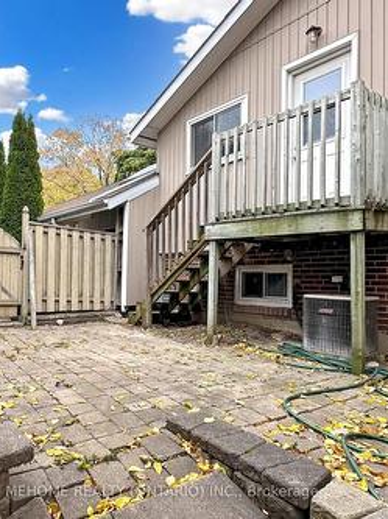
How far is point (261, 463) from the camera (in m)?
1.929
